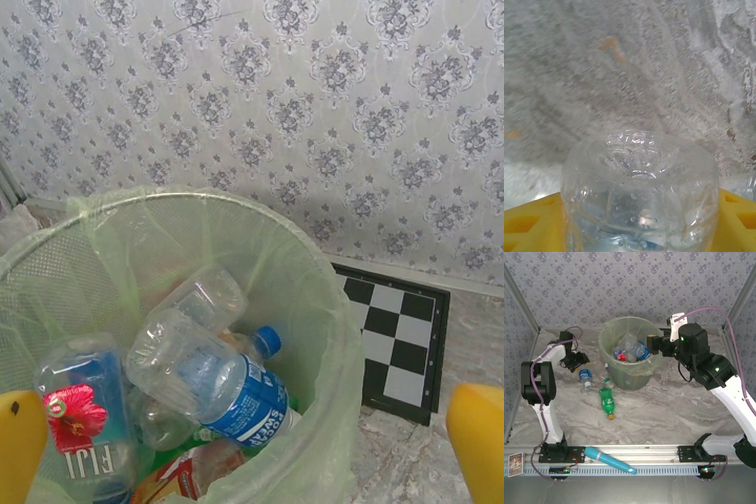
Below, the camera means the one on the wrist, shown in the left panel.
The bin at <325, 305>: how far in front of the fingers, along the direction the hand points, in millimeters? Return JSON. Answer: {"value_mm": 164}
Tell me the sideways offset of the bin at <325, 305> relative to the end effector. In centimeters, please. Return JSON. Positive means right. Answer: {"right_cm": 5.5}
